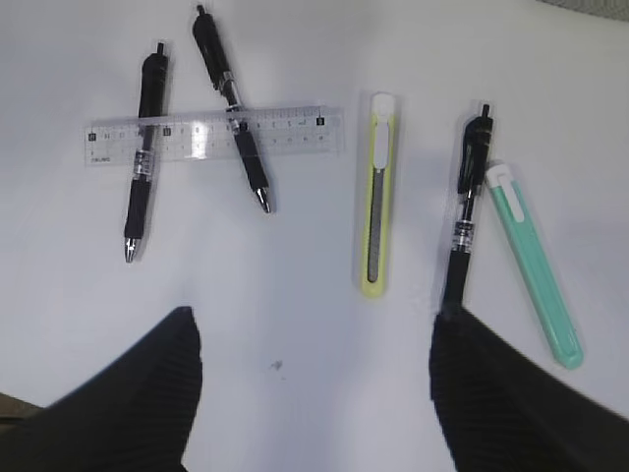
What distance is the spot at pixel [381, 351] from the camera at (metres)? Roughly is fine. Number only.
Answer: 0.30
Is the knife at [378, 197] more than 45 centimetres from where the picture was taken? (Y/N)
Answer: N.
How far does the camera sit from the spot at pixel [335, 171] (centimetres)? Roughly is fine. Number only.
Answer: 31
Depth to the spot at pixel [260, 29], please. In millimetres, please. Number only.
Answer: 326
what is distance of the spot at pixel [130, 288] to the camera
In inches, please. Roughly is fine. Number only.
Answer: 13
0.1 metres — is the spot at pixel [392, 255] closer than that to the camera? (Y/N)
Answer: N.
